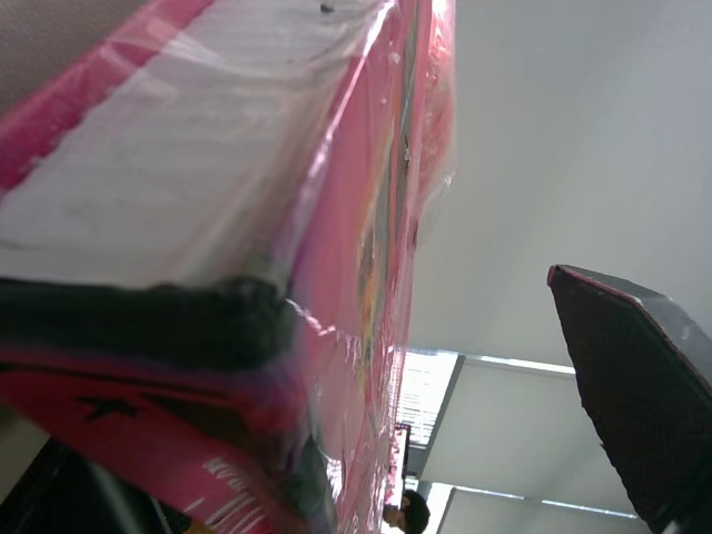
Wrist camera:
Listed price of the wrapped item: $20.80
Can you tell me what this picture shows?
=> A tilted close-up of a pink package in clear plastic wrap, with a dark object at the right, pale walls or panels, and part of a person's head in the background.
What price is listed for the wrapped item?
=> The listed price is $20.80.
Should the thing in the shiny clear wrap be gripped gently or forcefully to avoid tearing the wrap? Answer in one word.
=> Gently
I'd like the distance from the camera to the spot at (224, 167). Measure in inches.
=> Around 2.3 in
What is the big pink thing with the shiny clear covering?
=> A plastic-wrapped package
